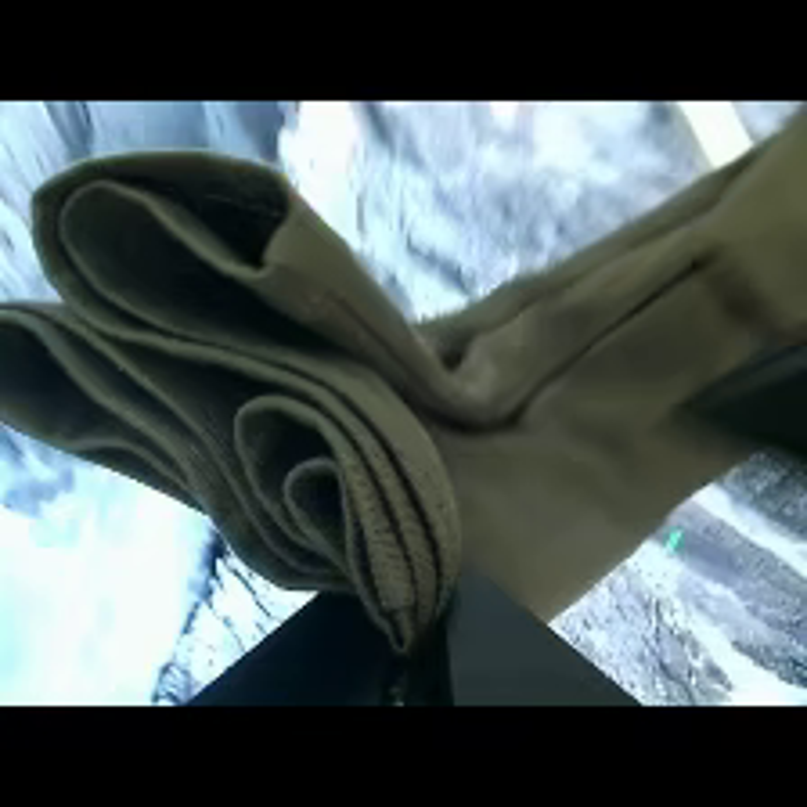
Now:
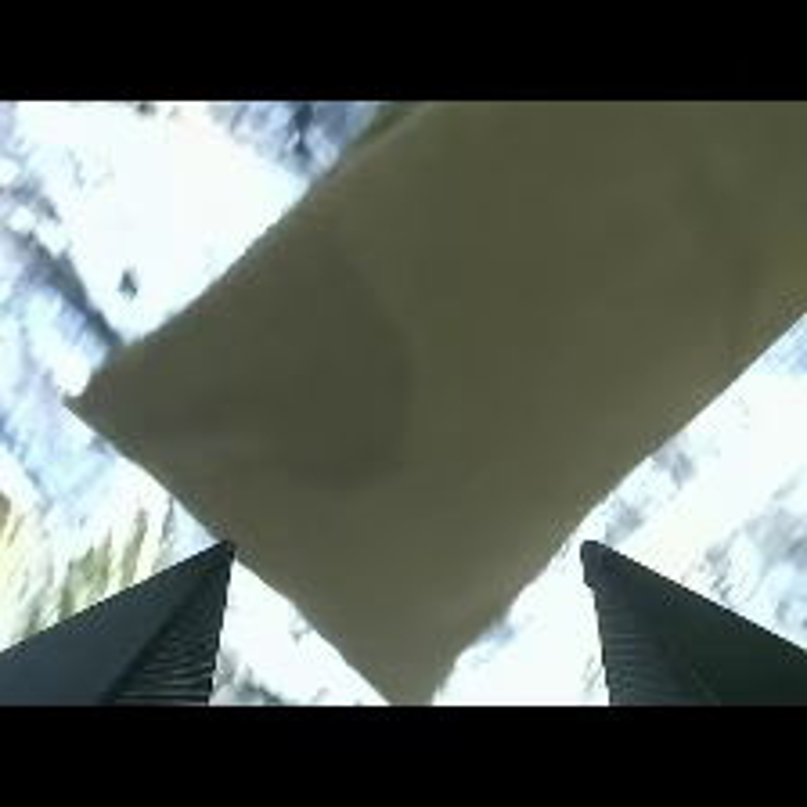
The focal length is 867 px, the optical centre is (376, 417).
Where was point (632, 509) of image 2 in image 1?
[650, 572]
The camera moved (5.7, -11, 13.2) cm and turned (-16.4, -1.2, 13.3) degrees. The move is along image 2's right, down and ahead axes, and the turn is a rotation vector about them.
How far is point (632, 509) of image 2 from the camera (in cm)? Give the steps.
Same point in image 1: (650, 572)
Lens distortion: small
With the camera's turn undone = (650, 572) rotated by (16.4, 1.2, -13.3) degrees = (670, 254)
Parallax in y = 254 - 509 = -255 px
Pixels from centre = 254 - 417 = -163 px
Depth = (focal length · move down - pixels from centre · move ahead) / parallax = (867 · (-11) - (-163) · 13.2) / (-255) = (-9537 - (-2151.6)) / (-255) = -7385.4 / (-255) = 29.0 cm
